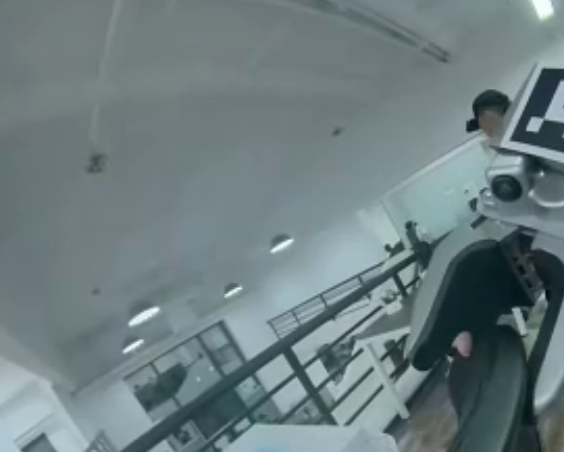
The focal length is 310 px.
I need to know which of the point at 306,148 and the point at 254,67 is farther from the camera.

point at 306,148

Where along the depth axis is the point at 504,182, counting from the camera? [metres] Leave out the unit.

0.17

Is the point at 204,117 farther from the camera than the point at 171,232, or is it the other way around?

point at 171,232

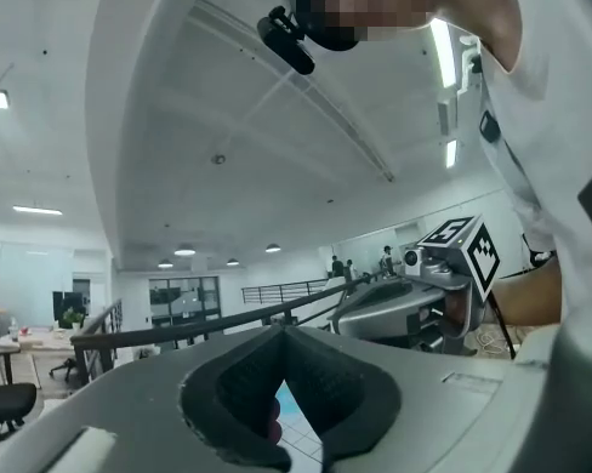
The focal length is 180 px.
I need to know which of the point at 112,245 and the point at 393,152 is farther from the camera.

point at 393,152

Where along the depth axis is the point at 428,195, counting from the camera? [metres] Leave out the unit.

4.48

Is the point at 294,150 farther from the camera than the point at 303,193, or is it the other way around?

point at 303,193

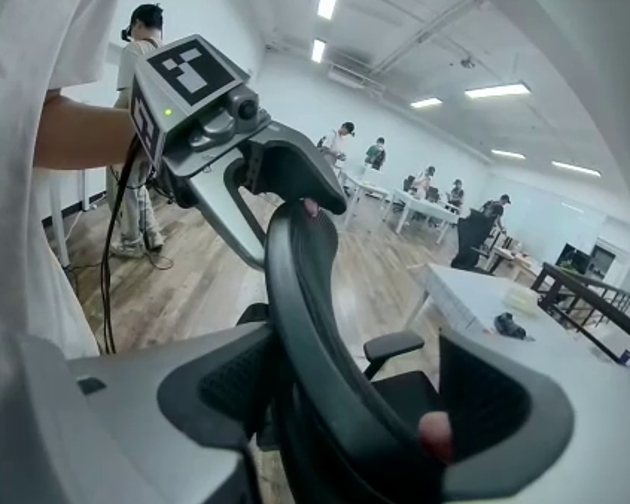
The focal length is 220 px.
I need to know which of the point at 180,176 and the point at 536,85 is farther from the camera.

point at 536,85

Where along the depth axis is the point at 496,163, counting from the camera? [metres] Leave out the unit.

4.82

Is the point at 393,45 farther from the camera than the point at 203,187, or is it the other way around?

point at 393,45

